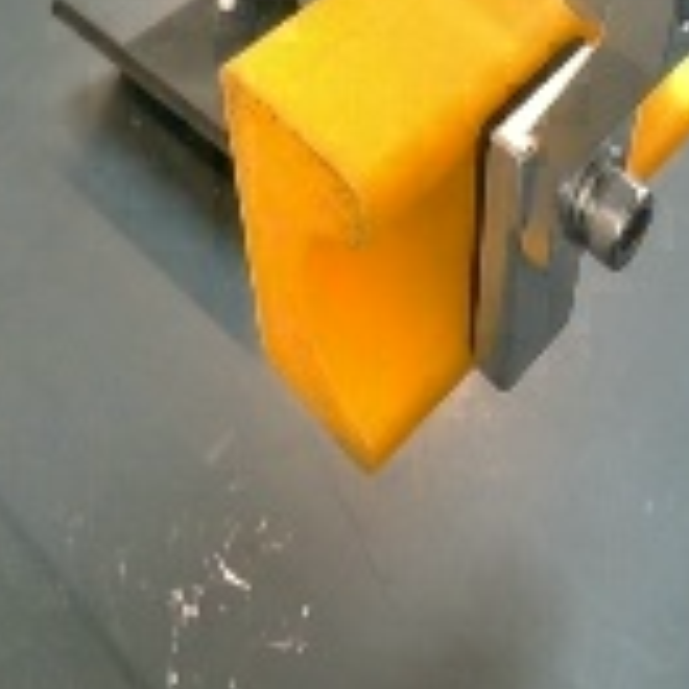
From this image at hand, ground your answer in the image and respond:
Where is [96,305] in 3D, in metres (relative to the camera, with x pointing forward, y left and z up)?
(0.317, 0.093, 0.011)

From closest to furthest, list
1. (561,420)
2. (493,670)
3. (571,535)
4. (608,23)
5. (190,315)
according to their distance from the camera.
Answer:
(608,23) → (493,670) → (571,535) → (561,420) → (190,315)

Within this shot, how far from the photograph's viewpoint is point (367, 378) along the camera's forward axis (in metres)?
0.135

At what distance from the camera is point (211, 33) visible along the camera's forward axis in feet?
1.294

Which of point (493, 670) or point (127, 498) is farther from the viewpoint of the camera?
point (127, 498)

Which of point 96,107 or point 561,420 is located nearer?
point 561,420

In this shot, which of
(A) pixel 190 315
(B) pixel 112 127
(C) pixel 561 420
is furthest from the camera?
(B) pixel 112 127

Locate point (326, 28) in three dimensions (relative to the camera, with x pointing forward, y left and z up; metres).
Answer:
(0.124, 0.002, 0.035)

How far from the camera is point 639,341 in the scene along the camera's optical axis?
296 millimetres

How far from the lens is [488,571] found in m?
0.249

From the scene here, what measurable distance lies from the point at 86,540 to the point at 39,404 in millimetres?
49

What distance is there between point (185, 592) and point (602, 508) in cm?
13.4

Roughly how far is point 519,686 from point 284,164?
0.157 m

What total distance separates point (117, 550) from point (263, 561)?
4.7 cm

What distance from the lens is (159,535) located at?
0.862 feet

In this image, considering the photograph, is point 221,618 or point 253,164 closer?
point 253,164

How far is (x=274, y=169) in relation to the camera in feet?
0.396

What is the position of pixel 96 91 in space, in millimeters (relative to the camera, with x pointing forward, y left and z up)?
(387, 112, 86)

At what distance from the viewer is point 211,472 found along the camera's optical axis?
27.4cm

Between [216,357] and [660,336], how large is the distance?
16.4 centimetres

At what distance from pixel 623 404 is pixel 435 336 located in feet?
0.547

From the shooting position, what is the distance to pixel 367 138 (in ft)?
0.366

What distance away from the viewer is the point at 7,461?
28.1 cm
